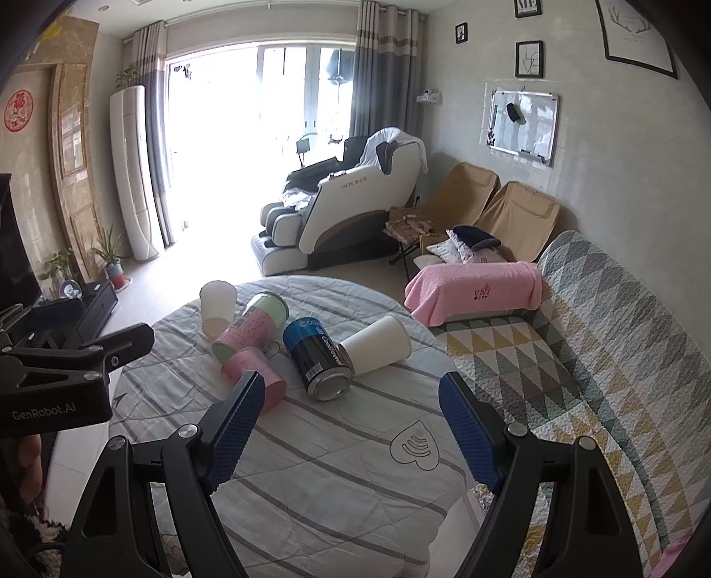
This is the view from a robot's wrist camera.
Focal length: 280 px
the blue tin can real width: 5.8cm
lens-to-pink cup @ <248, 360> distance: 32.6cm
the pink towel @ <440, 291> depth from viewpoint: 90.7cm
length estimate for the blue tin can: 12.2cm
